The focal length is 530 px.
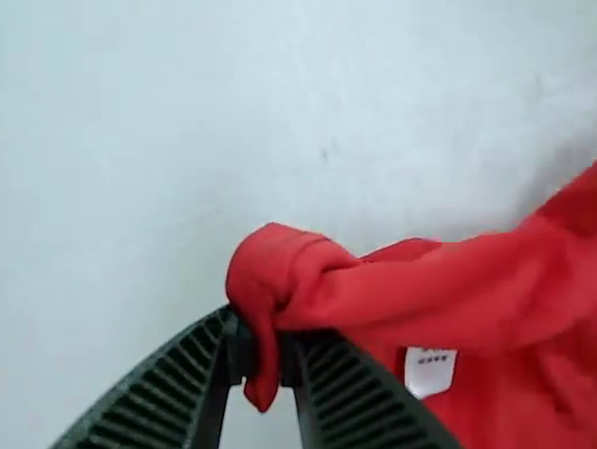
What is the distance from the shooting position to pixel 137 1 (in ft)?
1.07

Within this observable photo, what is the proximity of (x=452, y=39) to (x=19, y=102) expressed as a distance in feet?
0.98

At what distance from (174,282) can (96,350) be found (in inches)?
2.62

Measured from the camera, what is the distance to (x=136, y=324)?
28.7 centimetres

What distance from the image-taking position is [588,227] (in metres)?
0.18

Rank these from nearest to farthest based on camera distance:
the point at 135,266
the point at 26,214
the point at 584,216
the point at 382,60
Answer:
1. the point at 584,216
2. the point at 382,60
3. the point at 135,266
4. the point at 26,214

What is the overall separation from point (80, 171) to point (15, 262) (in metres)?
0.08

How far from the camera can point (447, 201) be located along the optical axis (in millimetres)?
217

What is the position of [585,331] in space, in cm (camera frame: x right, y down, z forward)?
(9.4, 3.5, 17.5)

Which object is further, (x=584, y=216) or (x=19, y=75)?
(x=19, y=75)

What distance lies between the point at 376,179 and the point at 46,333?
0.739 feet

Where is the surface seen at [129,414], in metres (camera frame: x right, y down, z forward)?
(-0.029, 0.032, 0.090)

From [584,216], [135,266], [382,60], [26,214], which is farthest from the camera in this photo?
[26,214]

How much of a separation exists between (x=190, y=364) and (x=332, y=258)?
4.0cm

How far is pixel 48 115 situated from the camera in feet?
1.16

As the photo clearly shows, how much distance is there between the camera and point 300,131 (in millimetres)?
255

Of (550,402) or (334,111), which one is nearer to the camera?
(550,402)

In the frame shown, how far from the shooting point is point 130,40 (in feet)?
1.06

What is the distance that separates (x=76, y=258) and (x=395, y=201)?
0.658 feet

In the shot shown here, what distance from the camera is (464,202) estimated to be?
0.701 feet

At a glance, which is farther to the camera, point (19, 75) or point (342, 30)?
point (19, 75)

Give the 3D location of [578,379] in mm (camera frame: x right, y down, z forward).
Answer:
(93, 51, 178)

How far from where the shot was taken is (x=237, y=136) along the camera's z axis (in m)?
0.27
